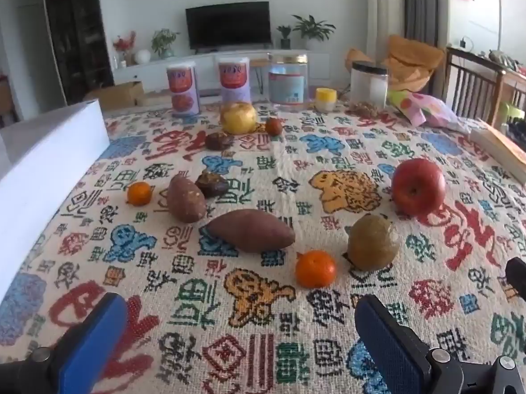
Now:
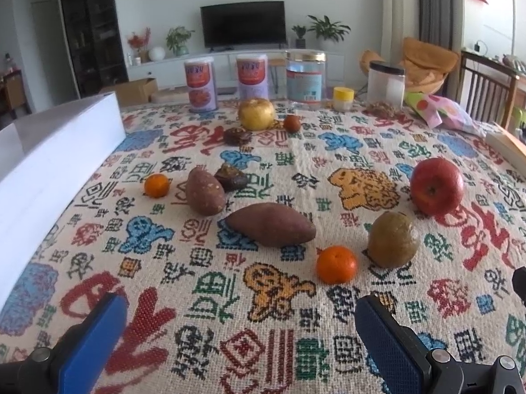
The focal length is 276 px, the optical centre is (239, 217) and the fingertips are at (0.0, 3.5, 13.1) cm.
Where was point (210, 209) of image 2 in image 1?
[191, 217]
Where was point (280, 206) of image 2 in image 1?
[260, 211]
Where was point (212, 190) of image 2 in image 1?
[192, 197]
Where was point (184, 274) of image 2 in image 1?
[166, 282]
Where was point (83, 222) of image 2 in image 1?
[69, 231]
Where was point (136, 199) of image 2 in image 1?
[120, 208]
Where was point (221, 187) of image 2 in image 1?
[201, 194]
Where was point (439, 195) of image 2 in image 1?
[421, 196]
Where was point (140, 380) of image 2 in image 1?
[127, 386]
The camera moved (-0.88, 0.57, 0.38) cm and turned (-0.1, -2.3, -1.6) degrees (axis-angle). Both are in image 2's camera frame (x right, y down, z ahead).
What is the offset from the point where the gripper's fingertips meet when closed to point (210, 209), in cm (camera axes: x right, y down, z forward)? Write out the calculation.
Same point in image 1: (191, 217)
Lens distortion: small
With the camera's turn undone = (191, 217) rotated by (0.1, 2.3, 1.6) degrees = (202, 215)
Disparity in x = 202 − 210 = -8 px, too small to triangulate
Depth ≈ 27.4 cm
Right of the camera = (x − centre x) × depth ÷ focal length = (210 − 239) × 27.4 ÷ 276 = -2.9 cm
Down from the camera = (y − centre y) × depth ÷ focal length = (209 − 217) × 27.4 ÷ 276 = -0.8 cm
From the fingertips = (right, down, depth) − fingertips = (-2.9, -0.8, 27.4) − (0.0, 3.5, 13.1) = (-2.9, -4.3, 14.3) cm
Would closing now pinch that exact spot? no
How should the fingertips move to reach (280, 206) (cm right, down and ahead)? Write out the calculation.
Same point in image 1: (260, 211)
Lens distortion: small
With the camera's turn undone = (260, 211) rotated by (0.1, 2.3, 1.6) degrees = (271, 211)
Disparity in x = 271 − 280 = -9 px, too small to triangulate
Depth ≈ 24.2 cm
Right of the camera = (x − centre x) × depth ÷ focal length = (280 − 239) × 24.2 ÷ 276 = 3.6 cm
Down from the camera = (y − centre y) × depth ÷ focal length = (206 − 217) × 24.2 ÷ 276 = -1.0 cm
From the fingertips = (right, down, depth) − fingertips = (3.6, -1.0, 24.2) − (0.0, 3.5, 13.1) = (3.6, -4.5, 11.1) cm
Would closing now pinch that exact spot? no
